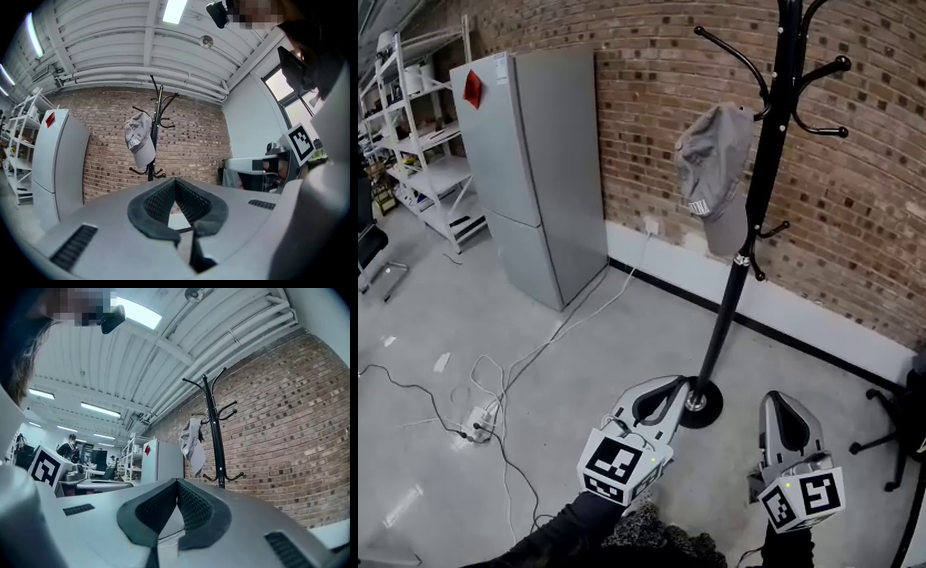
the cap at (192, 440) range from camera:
0.44 m
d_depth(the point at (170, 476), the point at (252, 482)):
0.57 m
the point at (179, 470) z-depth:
1.40 m
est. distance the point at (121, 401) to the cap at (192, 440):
2.42 m
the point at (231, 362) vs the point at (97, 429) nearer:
the point at (231, 362)
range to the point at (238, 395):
1.06 m
